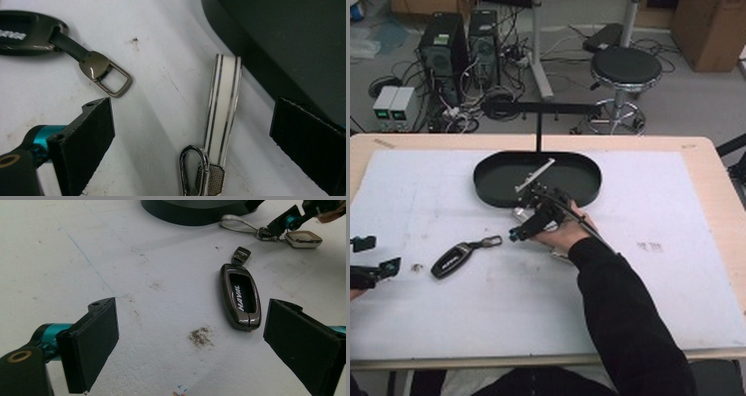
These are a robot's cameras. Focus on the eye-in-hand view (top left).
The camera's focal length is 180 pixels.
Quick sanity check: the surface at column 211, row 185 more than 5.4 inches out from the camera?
No.
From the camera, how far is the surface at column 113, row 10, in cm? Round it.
That's 16 centimeters.
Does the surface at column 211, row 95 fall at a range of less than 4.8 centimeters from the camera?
No.
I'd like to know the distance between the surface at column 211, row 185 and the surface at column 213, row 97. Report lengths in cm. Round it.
About 5 centimeters.
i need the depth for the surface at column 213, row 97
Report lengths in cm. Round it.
Roughly 11 centimeters.
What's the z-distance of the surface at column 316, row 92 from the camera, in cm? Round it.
Approximately 12 centimeters.
